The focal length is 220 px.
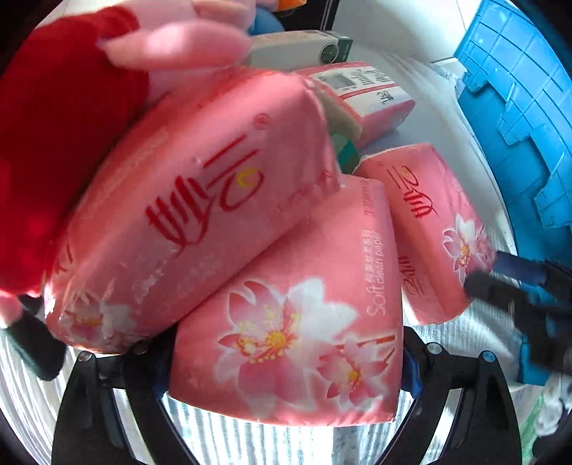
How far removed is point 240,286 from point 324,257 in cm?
3.3

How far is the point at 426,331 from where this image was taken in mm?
129

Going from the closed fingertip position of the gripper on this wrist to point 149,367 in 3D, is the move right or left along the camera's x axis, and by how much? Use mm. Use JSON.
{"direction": "left", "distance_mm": 49}

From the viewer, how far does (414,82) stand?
9.94 inches

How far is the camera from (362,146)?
0.600 ft

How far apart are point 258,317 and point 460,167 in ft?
0.909

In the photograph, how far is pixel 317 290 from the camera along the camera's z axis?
76 mm

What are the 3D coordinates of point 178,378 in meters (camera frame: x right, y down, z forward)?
(-0.039, 0.050, 0.063)

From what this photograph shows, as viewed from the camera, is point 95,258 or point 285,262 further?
point 285,262

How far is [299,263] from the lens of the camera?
81mm

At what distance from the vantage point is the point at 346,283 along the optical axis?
0.252 ft

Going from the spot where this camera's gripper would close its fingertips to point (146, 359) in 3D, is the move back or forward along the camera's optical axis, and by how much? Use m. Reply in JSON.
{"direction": "back", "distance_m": 0.068}

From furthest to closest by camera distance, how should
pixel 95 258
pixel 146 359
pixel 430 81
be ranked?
pixel 430 81 → pixel 146 359 → pixel 95 258

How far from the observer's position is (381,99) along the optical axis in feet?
0.495

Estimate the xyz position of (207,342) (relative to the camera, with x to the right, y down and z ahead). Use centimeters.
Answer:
(-2.7, 3.6, 6.9)

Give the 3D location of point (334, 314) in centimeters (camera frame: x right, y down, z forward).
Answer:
(1.7, 2.5, 7.2)

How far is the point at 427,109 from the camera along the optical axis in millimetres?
223

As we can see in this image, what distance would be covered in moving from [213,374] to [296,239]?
0.060 metres

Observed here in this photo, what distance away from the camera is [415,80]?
25.7 centimetres

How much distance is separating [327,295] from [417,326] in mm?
103

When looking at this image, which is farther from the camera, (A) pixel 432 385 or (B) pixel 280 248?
(B) pixel 280 248

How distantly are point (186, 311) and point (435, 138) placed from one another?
29.9 centimetres

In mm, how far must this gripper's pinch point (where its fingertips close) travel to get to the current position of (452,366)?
100

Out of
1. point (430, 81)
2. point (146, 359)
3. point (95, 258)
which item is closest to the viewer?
point (95, 258)

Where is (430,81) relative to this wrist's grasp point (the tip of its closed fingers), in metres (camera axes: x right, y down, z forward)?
(0.283, -0.344, 0.136)

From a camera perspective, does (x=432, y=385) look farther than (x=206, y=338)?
No
